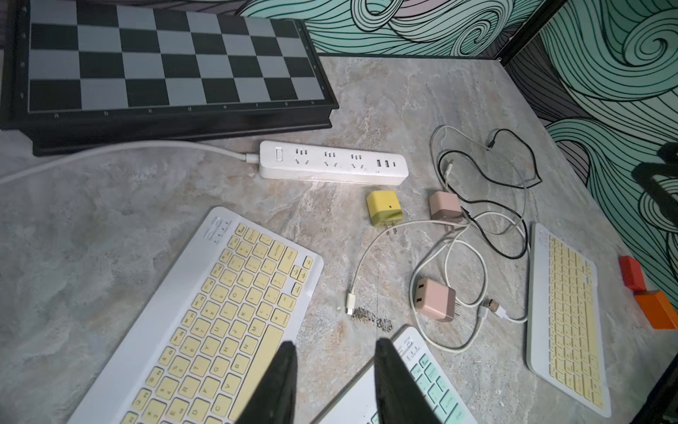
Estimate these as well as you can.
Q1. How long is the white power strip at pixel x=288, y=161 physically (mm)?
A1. 223 mm

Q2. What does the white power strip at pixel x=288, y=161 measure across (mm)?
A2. 47 mm

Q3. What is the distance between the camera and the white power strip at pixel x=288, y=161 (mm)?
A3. 321 mm

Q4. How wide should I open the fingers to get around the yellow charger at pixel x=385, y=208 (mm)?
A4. 46 mm

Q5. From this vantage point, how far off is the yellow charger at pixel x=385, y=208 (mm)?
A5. 336 mm

